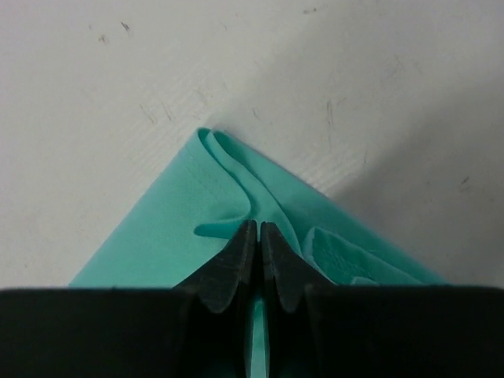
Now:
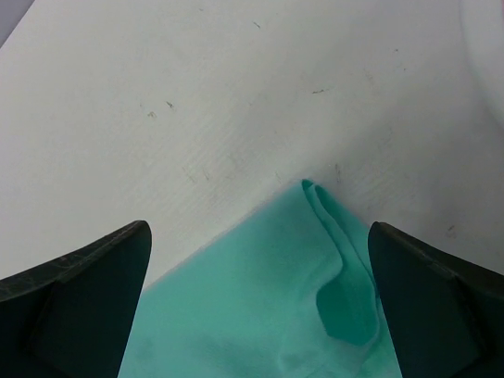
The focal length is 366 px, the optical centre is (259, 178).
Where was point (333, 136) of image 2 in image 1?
[326, 67]
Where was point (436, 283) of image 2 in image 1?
on the gripper
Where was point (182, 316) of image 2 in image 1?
[135, 283]
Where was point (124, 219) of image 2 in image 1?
[68, 166]
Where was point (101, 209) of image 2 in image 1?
[40, 155]
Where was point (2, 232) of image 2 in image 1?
out of view
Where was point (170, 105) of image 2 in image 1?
[126, 26]
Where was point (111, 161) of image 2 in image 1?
[52, 96]
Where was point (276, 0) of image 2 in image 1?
out of view
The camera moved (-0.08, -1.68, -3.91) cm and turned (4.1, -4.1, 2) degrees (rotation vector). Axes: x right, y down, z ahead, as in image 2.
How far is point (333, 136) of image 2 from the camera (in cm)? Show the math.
Match in image 1: (326, 67)
Lens distortion: small
Without the rotation = (326, 67) rotated by (-4.1, 4.1, -2) degrees = (348, 91)
Shift in y = 91 - 136 = -45 px
Pixels from centre = 91 - 178 = -87 px
Depth = (focal length * move down - pixels from centre * move ahead) / shift = (366 * (-1.68) - (-87) * (-3.91)) / (-45) = (-614.88 - 340.17) / (-45) = -955.05 / (-45) = 21.2 cm
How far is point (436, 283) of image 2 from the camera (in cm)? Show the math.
Match in image 1: it moves with the camera, so can't triangulate
Depth by eye ≈ 8.9 cm
